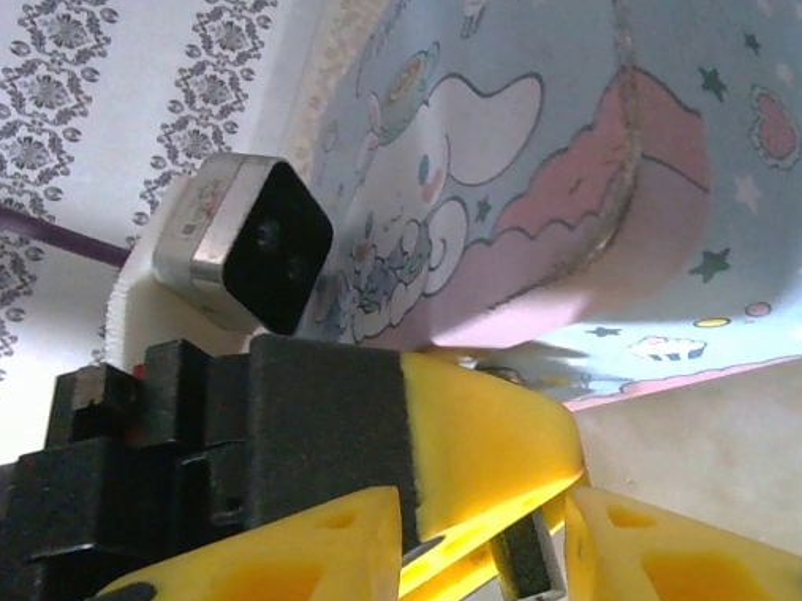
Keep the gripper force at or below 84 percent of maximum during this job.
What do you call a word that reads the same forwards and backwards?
A word that reads the same in both directions is called a palindrome.
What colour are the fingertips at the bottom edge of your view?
Yellow
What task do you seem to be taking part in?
Handling a cartoon-print box with two arms
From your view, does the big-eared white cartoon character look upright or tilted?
Tilted
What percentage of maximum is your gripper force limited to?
84 percent
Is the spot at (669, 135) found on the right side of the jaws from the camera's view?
Yep
